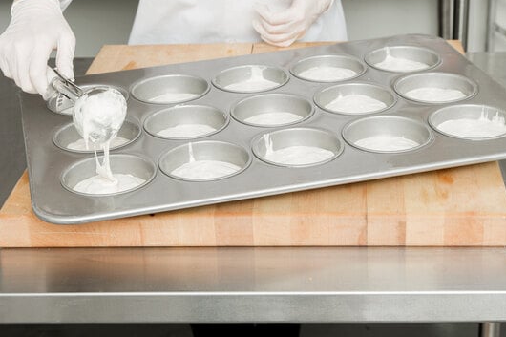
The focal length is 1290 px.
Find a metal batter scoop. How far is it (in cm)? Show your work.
Location: (80, 100)
Endpoints: (52, 79), (117, 131)
Apparent size = √((117 - 52)² + (131 - 79)²) = 83 px
Real size ≈ 10.0 cm
Distance from the camera = focal length × real size / apparent size = 1290 × 10.0 / 83 = 155.4 cm
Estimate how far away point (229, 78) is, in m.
1.77
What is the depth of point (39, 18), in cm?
168.9
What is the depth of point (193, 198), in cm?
143.8
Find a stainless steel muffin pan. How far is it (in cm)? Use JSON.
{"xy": [273, 145], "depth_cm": 159.5}
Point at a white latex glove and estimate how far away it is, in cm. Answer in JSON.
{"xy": [296, 12], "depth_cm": 191.6}
